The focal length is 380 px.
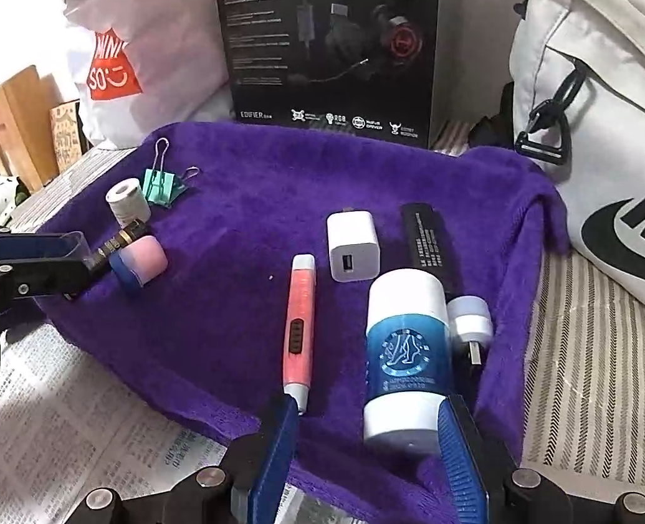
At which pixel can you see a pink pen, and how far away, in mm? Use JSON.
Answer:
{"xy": [300, 319], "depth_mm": 176}

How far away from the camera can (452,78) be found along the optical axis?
0.335m

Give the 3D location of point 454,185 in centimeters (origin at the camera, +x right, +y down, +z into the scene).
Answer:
(8.6, -5.2, 24.0)

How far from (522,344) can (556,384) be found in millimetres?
48

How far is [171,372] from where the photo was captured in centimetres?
14.4

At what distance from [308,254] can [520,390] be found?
0.473 ft

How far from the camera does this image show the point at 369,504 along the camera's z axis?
0.339ft

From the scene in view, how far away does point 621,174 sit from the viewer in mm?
154

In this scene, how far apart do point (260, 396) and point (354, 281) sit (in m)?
0.082

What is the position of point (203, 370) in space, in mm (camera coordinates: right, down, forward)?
(-61, 52, 180)

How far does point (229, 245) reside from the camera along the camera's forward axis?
245 millimetres

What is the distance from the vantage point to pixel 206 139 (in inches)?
12.77

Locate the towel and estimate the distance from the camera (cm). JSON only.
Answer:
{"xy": [236, 307], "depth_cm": 20.7}

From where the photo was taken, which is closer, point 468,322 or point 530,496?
point 530,496

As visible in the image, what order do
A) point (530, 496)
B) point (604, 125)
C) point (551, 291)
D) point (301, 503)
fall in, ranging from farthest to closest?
point (551, 291), point (604, 125), point (301, 503), point (530, 496)

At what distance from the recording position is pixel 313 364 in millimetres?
175

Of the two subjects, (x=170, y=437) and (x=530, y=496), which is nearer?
(x=530, y=496)

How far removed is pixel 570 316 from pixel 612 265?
0.144ft

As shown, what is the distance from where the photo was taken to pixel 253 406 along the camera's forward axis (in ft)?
0.536
